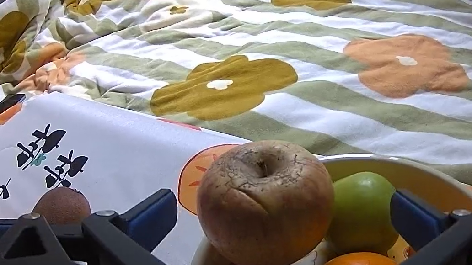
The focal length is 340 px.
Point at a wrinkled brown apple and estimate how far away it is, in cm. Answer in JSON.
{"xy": [265, 197], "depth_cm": 14.7}
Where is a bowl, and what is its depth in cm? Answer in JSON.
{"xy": [437, 188], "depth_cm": 21.2}
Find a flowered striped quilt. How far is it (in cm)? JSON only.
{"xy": [450, 83], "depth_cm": 65.2}
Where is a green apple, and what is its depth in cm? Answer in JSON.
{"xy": [361, 225], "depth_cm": 17.8}
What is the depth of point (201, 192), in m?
0.161
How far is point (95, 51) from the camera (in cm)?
90.9
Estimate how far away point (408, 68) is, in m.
0.696
